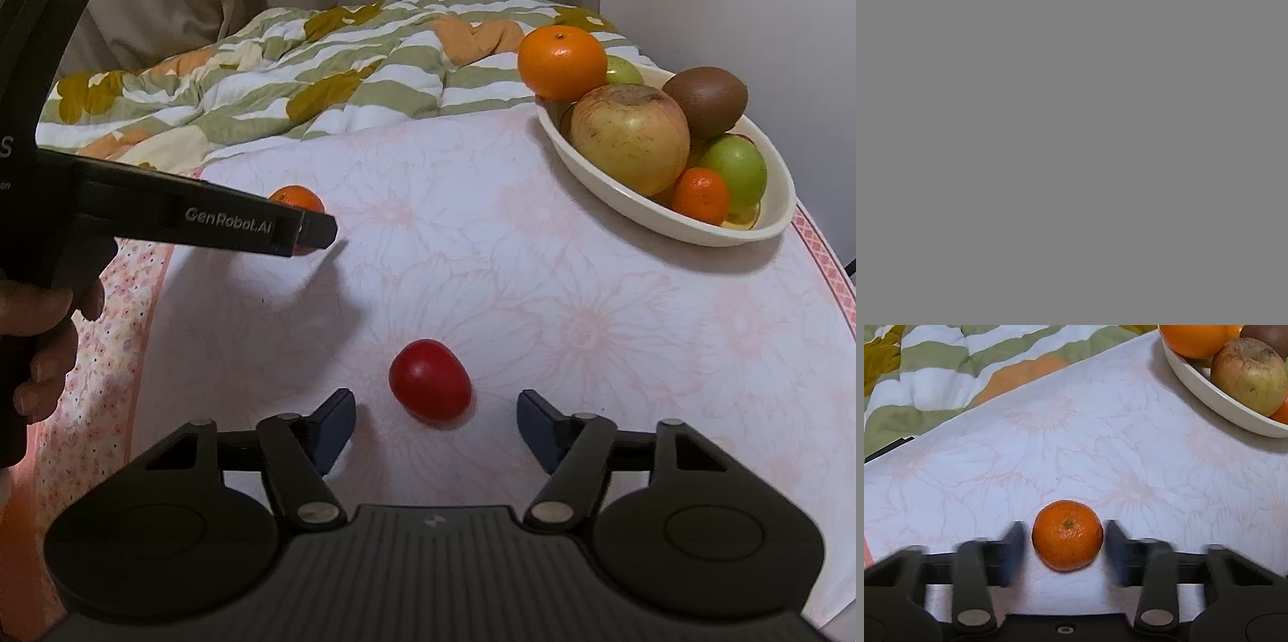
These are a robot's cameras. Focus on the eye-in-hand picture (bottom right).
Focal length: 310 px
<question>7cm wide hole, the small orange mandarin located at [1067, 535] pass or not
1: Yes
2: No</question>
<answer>1: Yes</answer>
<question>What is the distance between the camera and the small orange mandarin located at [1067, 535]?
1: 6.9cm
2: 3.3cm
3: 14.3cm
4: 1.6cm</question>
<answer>3: 14.3cm</answer>
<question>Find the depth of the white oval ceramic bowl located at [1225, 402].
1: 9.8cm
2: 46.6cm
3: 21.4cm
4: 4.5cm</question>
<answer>3: 21.4cm</answer>
